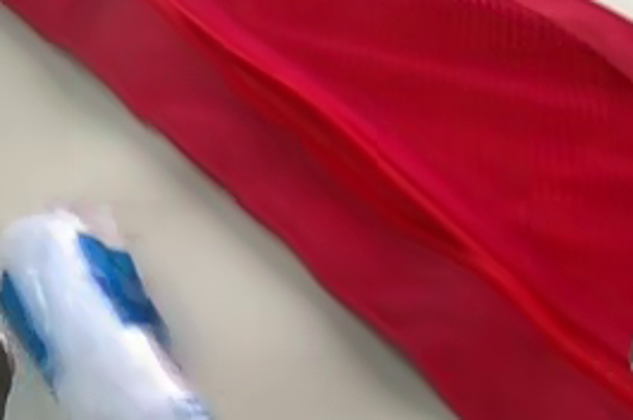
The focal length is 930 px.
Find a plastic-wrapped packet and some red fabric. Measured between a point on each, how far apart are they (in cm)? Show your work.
Plastic-wrapped packet: at (72, 297), depth ≈ 25.9 cm
Red fabric: at (498, 165), depth ≈ 30.6 cm
Offset across the image ≈ 14.0 cm
Depth offset = 30.6 − 25.9 = 4.7 cm
Straight-line distance = √(offset across the image² + depth offset²) = √(14.0² + 4.7²) = 14.8 cm
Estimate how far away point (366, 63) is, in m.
0.335
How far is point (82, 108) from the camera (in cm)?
33.1
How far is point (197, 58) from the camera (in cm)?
33.5
